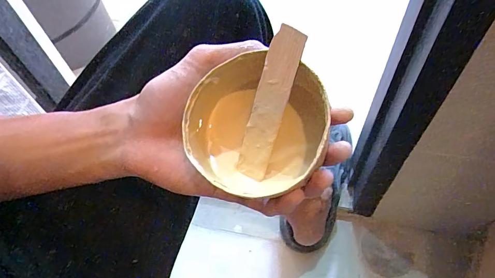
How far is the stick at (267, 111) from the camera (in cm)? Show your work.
Opposite edges: (293, 27), (247, 176)
Physical size ≈ 9.3 cm
Size in pixels = √((293 - 247)² + (176 - 27)²) = 156 px
Focal length ≈ 340 px
Distance = focal length · physical size / size in pixels = 340 · 9.3 / 156 = 20.3 cm
